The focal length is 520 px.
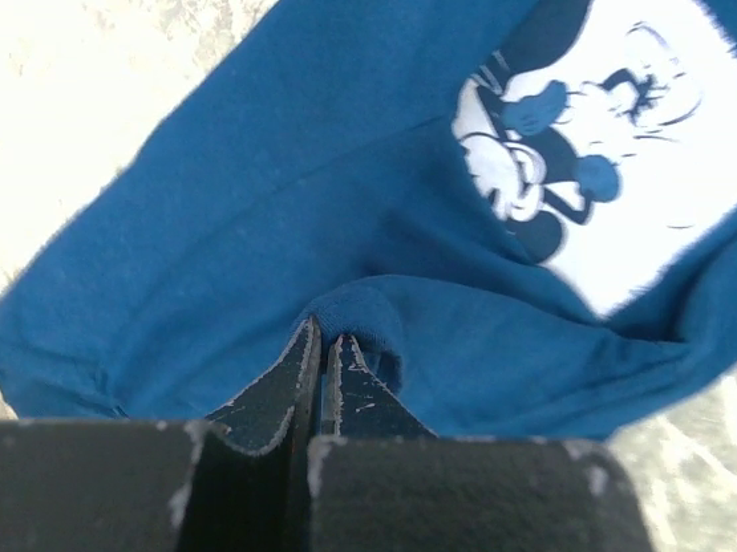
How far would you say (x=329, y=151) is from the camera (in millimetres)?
229

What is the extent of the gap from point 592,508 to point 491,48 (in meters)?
0.23

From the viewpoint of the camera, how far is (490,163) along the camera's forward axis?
0.24 meters

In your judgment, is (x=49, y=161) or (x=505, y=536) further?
(x=49, y=161)

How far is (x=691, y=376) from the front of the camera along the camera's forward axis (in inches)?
10.31

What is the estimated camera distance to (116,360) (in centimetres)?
23.9

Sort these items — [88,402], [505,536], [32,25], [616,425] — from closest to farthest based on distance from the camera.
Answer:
[505,536] < [32,25] < [88,402] < [616,425]

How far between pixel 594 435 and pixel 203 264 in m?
0.21

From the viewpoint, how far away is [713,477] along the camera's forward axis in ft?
0.94

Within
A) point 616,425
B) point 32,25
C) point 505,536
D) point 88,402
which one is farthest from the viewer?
point 616,425

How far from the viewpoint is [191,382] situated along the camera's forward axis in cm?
24.7

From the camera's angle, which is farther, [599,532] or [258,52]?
[258,52]

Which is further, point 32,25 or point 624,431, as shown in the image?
point 624,431

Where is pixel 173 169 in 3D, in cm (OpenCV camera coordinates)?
(-8.6, -4.7, 22.6)

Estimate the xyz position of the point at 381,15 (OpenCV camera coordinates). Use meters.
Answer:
(0.005, -0.109, 0.217)

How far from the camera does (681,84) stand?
23.6 centimetres

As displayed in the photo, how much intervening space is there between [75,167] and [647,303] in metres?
0.28

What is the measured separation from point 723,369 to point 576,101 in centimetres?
15.2

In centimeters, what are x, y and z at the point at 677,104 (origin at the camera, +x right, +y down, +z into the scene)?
(14.1, -7.8, 23.8)

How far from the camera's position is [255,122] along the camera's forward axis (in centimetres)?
22.4

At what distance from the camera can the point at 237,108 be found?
8.77 inches

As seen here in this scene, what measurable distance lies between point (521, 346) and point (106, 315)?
19.5 cm

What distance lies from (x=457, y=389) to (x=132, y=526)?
0.23m
